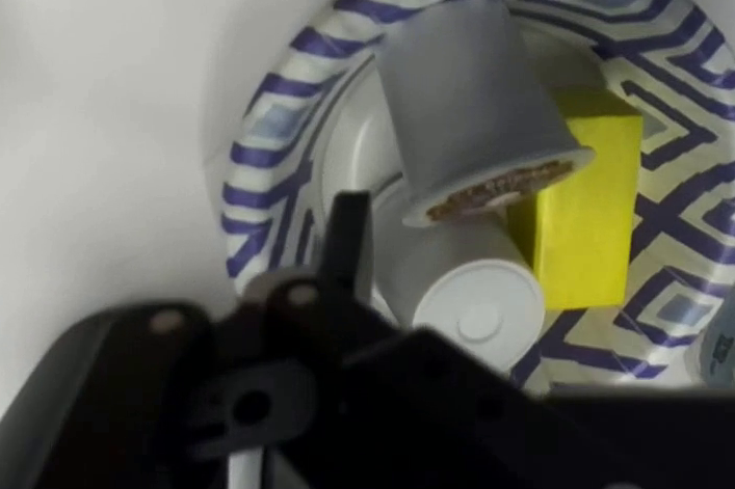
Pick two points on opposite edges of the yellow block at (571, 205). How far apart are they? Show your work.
True size ≈ 6.4 cm
Edges: (561, 309), (584, 89)
Size in the image = √((584 − 561)² + (309 − 89)²) = 221 px
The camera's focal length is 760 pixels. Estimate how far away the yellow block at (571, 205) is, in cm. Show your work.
Distance = focal length × true size ÷ size in the image = 760 × 6.4 ÷ 221 = 22.0 cm
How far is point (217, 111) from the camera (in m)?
0.218
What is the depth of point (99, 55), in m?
0.207
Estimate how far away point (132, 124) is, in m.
0.215
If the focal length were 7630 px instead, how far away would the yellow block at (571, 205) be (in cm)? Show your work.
Distance = focal length × true size ÷ size in the image = 7630 × 6.4 ÷ 221 = 221.0 cm
